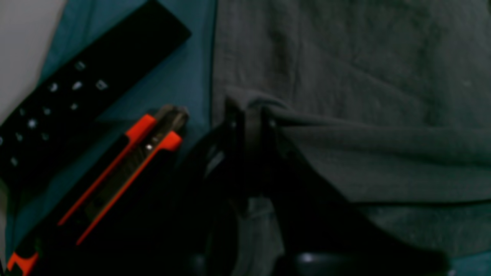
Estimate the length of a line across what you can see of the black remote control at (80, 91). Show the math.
Real span ≈ 3.9 cm
Edges: (58, 69), (101, 112)
Span in pixels = √((101 − 58)² + (112 − 69)²) = 61 px
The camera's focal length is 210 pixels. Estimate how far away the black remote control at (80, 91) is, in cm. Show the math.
Depth = focal length × real span / span in pixels = 210 × 3.9 / 61 = 13.4 cm
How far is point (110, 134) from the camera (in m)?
0.139
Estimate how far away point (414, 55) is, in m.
0.167
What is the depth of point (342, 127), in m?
0.145
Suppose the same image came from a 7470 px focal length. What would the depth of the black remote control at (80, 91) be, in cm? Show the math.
Depth = focal length × real span / span in pixels = 7470 × 3.9 / 61 = 477.6 cm
